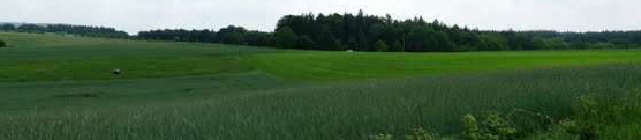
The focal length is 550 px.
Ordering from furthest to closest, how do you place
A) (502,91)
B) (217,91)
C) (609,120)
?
(217,91)
(502,91)
(609,120)

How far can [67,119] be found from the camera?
8928 millimetres

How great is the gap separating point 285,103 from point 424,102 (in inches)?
117

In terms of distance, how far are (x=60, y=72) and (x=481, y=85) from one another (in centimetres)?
3502

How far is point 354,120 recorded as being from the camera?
7877 millimetres

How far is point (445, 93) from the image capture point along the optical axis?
39.6 ft

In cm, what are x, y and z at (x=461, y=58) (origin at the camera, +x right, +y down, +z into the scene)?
(1454, -123, 5809)

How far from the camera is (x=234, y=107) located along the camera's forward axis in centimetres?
1103

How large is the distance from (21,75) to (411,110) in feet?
121

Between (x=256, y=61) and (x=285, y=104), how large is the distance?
43.1 meters

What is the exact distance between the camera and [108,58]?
50.1m

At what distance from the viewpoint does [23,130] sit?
7.13m

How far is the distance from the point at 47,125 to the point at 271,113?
3.36 metres

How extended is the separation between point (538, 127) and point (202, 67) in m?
39.9

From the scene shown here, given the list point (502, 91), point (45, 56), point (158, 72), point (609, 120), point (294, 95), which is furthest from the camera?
point (45, 56)

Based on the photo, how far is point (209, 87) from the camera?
34.7 meters

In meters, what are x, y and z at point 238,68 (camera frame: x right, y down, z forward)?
(-7.13, -0.11, 47.27)

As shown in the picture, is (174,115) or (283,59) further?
(283,59)

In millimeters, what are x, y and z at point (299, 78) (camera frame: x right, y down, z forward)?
(-1695, 606, 42613)

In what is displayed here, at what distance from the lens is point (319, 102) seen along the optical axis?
11443 millimetres

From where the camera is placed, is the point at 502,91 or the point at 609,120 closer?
the point at 609,120

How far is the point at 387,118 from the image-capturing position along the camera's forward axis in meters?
8.18

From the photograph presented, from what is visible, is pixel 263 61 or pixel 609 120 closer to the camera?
pixel 609 120
